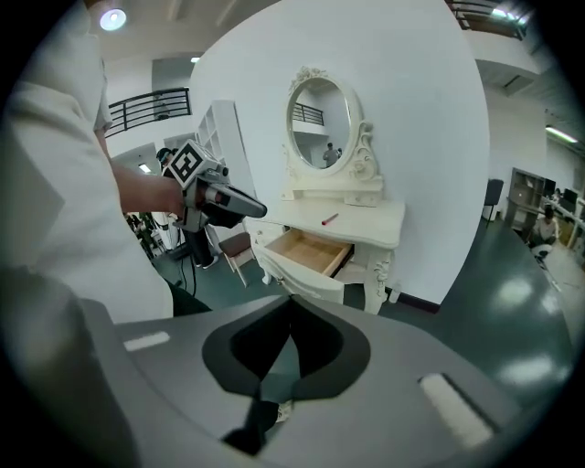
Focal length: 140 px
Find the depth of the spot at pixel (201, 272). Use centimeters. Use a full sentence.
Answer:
The distance between the lens and the spot at pixel (201, 272) is 172.1 cm.
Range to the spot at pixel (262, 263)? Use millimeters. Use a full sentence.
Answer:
The estimated depth of the spot at pixel (262, 263) from the camera is 587 mm.
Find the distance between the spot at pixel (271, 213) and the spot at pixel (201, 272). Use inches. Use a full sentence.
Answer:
The distance from the spot at pixel (271, 213) to the spot at pixel (201, 272) is 63.8 in.
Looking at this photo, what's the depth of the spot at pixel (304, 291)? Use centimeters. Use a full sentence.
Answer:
Relative to the camera, the spot at pixel (304, 291) sits at a depth of 36.6 cm.
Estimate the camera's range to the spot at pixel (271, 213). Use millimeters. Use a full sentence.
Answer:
The camera is separated from the spot at pixel (271, 213) by 849 mm.
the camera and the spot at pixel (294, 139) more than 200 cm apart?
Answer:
nope
